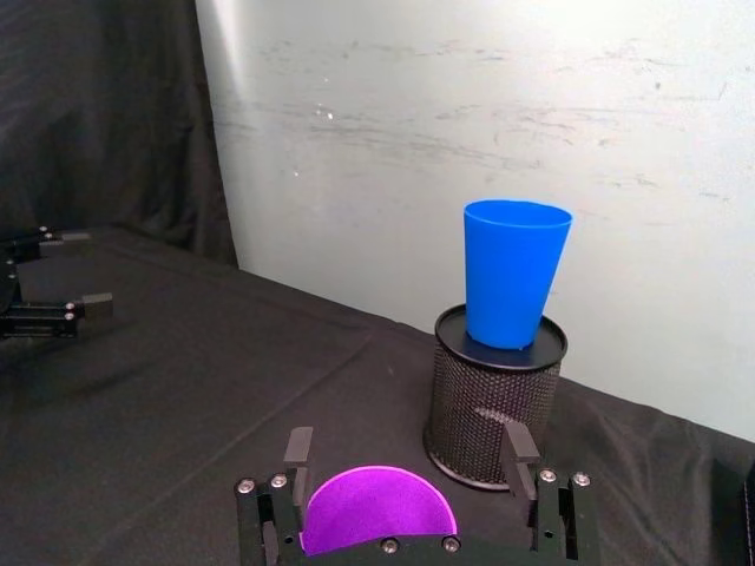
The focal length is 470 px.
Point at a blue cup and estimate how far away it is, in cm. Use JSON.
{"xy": [511, 271], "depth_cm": 26.2}
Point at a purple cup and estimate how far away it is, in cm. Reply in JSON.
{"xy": [378, 509], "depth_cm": 21.4}
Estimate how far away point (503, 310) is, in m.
0.28
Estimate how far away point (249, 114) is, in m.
0.93
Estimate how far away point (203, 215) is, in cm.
93.6
